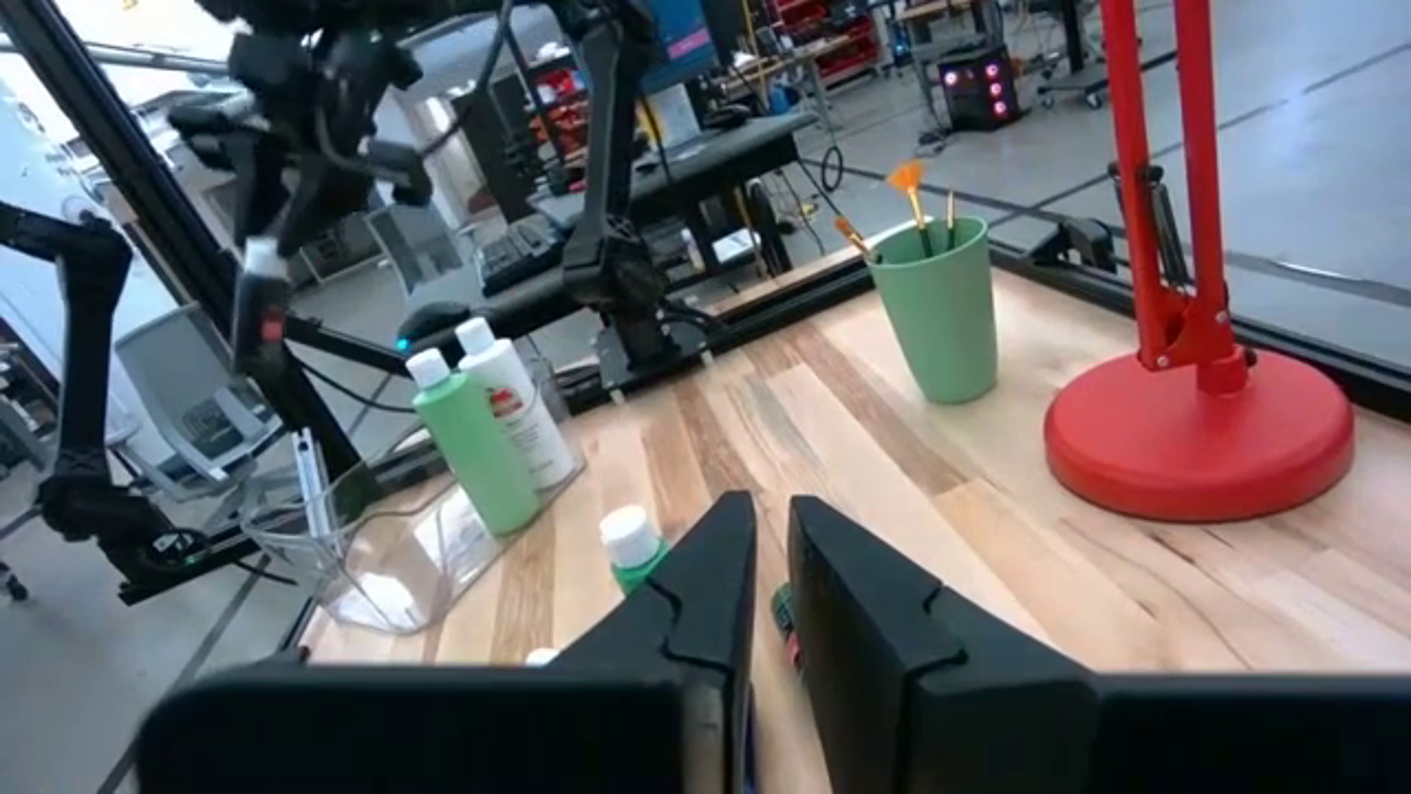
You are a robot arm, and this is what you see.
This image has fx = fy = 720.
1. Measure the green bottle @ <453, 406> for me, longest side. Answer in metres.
0.167 m
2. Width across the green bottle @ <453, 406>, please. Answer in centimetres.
5.1 cm
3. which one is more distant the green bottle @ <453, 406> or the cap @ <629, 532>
The green bottle
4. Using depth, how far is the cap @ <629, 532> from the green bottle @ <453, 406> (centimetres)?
26.0 cm
